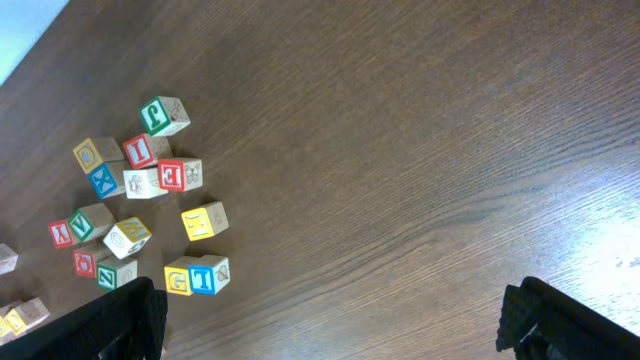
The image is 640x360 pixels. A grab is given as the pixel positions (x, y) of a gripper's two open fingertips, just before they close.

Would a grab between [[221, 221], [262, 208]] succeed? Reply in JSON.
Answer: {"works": false, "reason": "finger_hits_object"}

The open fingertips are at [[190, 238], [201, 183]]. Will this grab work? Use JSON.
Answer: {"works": false, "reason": "slips"}

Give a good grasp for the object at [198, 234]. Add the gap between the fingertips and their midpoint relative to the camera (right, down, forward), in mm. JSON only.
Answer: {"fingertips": [[188, 206], [236, 223]], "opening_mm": 60, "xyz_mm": [-112, 38, 347]}

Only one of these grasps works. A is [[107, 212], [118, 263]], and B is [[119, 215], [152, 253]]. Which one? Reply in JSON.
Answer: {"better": "B", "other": "misses"}

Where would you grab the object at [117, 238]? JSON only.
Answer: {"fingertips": [[120, 219], [150, 251]]}

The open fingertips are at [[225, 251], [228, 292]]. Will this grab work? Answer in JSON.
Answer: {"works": true}

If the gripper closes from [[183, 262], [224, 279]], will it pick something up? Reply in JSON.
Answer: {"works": false, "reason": "too_narrow"}

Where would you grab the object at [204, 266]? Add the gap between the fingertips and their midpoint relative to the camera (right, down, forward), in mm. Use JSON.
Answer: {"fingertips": [[198, 237], [215, 302]], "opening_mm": 77, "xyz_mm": [-123, 102, 361]}

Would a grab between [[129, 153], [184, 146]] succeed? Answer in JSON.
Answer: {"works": true}

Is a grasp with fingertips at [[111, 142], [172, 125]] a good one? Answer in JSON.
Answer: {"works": false, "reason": "finger_hits_object"}

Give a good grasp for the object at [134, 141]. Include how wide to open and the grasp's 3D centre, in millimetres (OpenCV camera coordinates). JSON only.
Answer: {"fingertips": [[176, 201], [182, 138]], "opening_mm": 70, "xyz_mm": [-148, -10, 348]}

